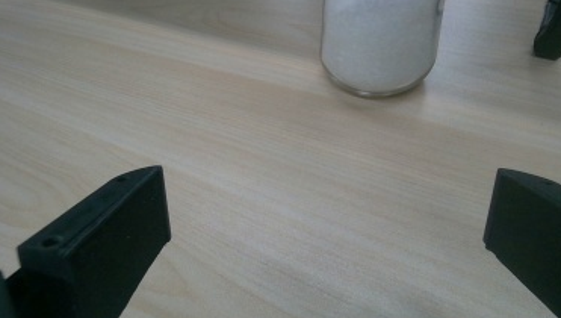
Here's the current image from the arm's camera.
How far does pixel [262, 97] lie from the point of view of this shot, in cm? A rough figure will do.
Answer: 25 centimetres
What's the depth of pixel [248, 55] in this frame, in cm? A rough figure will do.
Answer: 29 centimetres
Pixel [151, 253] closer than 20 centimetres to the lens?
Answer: Yes
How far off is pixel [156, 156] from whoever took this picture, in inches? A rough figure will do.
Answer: 9 inches
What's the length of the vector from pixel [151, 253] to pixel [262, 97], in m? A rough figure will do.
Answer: 0.18 metres
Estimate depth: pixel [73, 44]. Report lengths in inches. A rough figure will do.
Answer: 13 inches
